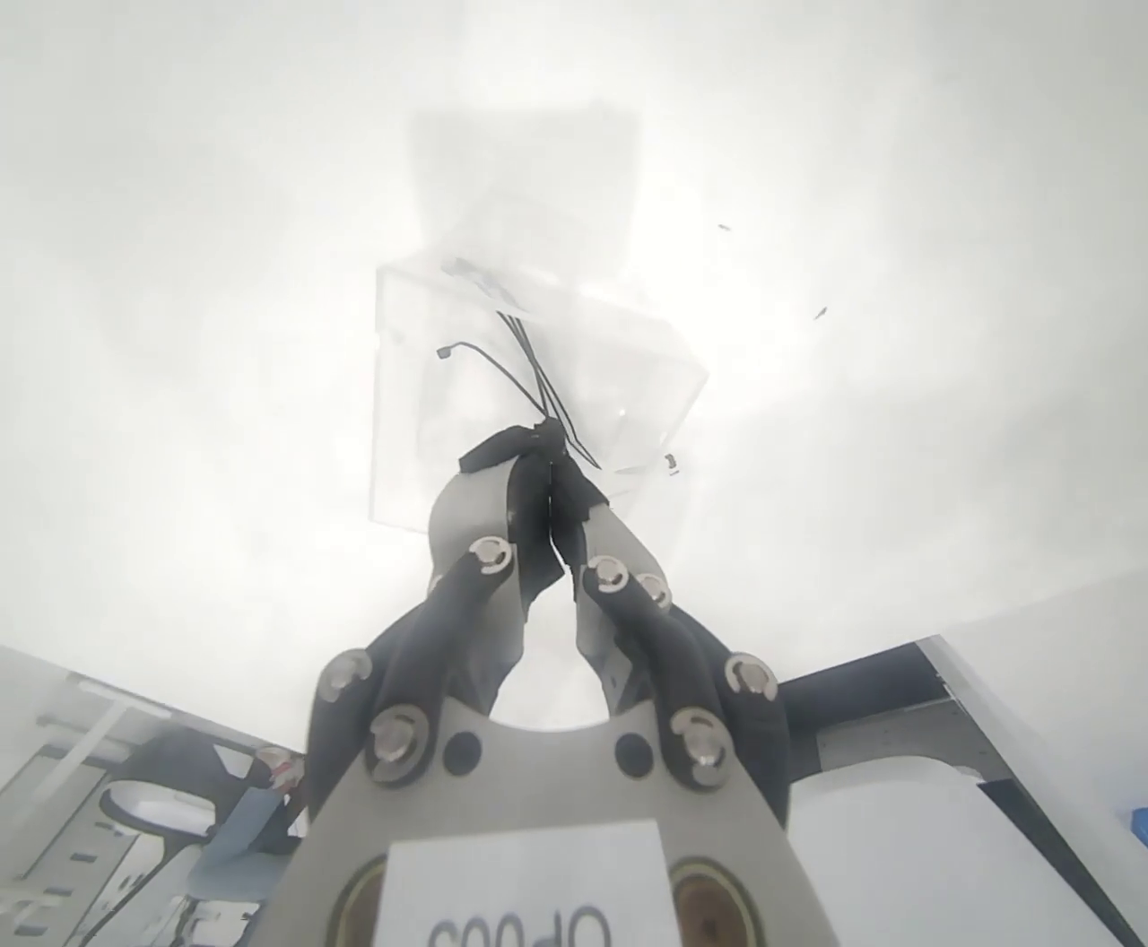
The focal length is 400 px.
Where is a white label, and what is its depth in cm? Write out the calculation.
Position in the image: (587, 886)
Endpoints: (384, 883), (668, 883)
Size in pixels = 668 - 384 = 284 px
Actual size ≈ 3.4 cm
Depth = focal length * actual size / size in pixels = 400 * 3.4 / 284 = 4.8 cm
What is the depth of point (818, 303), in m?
0.14
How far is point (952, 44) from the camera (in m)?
0.10
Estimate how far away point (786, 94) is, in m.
0.11
